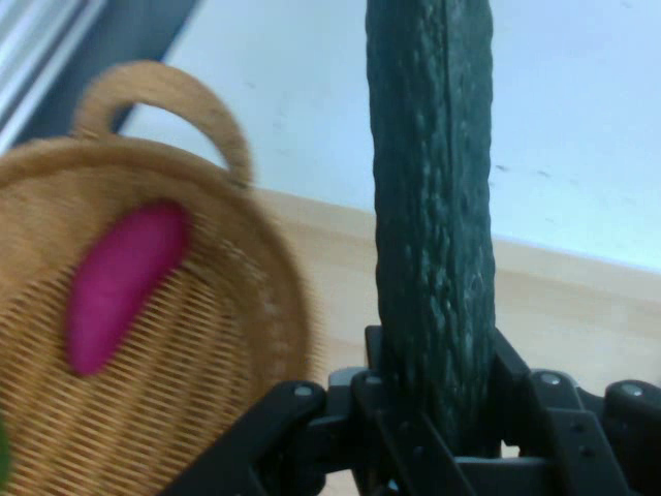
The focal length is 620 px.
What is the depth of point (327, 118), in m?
0.451
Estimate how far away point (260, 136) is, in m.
0.447
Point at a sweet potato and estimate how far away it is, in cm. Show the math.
Pixel: (122, 279)
Opposite edges: (66, 350), (174, 202)
Span in pixels = √((174 − 66)² + (350 − 202)²) = 183 px
Actual span ≈ 10.4 cm
Distance from the camera = focal length × actual span / span in pixels = 620 × 10.4 / 183 = 35.2 cm
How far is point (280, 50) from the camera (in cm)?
47.2
